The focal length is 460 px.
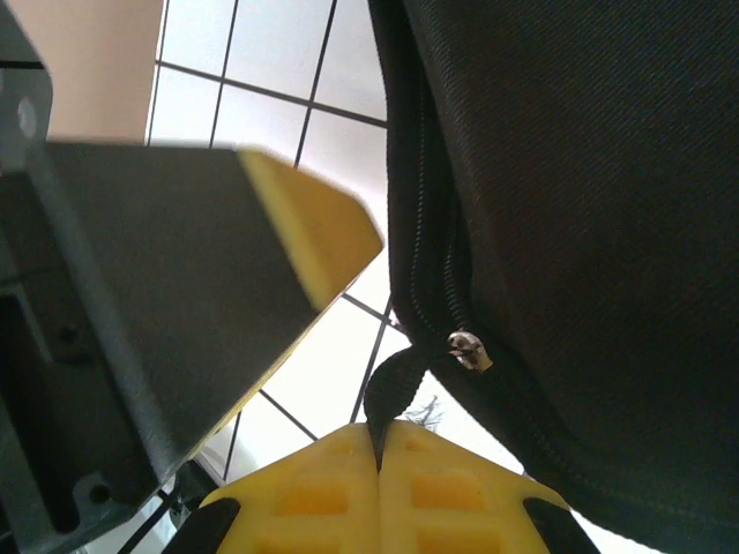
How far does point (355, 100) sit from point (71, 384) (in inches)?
8.86

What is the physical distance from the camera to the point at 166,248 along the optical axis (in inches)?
2.94

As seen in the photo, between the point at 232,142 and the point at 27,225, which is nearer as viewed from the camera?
the point at 27,225

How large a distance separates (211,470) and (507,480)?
37.3 cm

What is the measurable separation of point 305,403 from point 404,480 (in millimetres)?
244

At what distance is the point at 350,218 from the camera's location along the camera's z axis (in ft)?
0.34

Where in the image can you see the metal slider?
(467, 345)

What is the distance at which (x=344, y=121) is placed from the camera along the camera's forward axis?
265mm

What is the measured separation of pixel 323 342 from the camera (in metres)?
0.29

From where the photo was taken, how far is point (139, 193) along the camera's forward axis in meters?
0.07

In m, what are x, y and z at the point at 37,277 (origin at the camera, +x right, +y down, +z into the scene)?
(-0.053, -0.001, 0.072)

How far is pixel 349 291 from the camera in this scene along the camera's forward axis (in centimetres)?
27.1

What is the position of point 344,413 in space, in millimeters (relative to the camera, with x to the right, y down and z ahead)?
(-15, 81, 280)

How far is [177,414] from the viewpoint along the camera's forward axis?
69 mm

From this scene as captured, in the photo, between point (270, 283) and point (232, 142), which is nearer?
point (270, 283)

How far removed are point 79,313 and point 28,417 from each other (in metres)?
0.02

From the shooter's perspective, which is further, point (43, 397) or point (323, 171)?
point (323, 171)

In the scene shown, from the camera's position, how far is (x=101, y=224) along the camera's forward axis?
0.235ft
